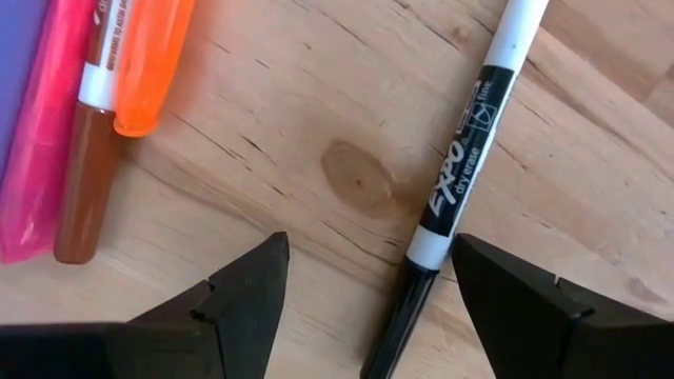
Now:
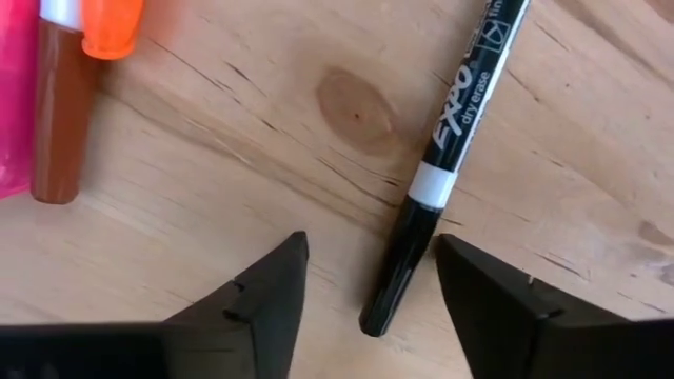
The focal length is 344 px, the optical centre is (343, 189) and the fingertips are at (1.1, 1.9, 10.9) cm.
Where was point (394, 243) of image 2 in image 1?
[394, 298]
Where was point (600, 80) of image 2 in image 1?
[581, 151]
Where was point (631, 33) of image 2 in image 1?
[605, 110]
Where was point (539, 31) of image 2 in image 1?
[524, 108]
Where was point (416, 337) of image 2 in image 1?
out of view
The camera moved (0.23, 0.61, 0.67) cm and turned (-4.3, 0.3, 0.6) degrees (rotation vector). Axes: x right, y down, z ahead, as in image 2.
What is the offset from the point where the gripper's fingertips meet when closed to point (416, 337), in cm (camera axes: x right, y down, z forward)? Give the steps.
In image 1: out of view, so can't triangulate
Depth by eye ≈ 12.4 cm
Right of the camera = (x - centre x) · depth / focal length = (416 - 343) · 12.4 / 344 = 2.6 cm
Down from the camera = (y - centre y) · depth / focal length = (337 - 189) · 12.4 / 344 = 5.3 cm
From the fingertips = (right, down, depth) - fingertips = (2.6, 5.3, 12.4) - (1.1, 1.9, 10.9) = (1.5, 3.4, 1.5) cm
Between the fingers? no
